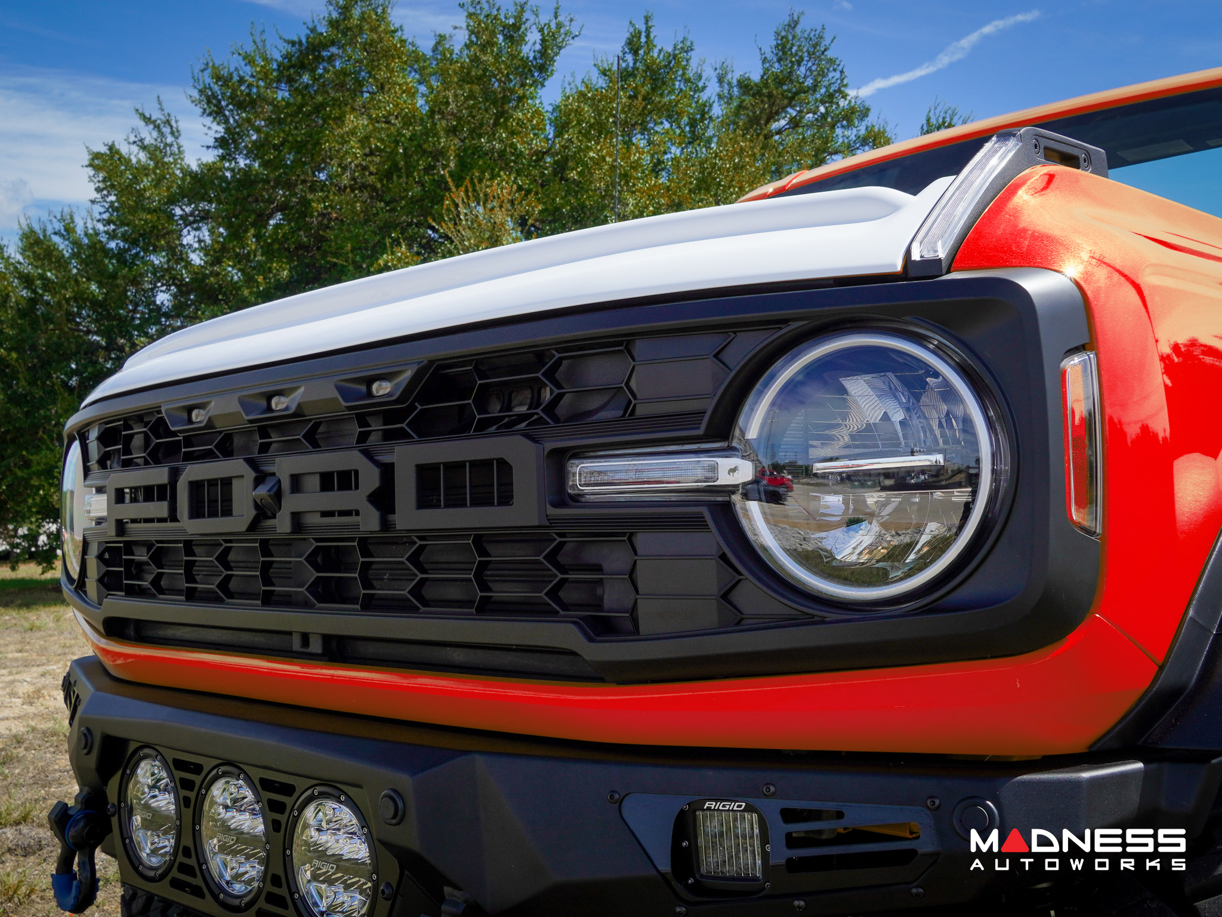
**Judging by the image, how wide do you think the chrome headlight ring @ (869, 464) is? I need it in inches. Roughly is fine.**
9 in

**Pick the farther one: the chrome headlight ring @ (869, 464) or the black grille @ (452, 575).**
the black grille

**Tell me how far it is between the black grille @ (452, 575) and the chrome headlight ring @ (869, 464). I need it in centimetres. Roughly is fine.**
45 cm

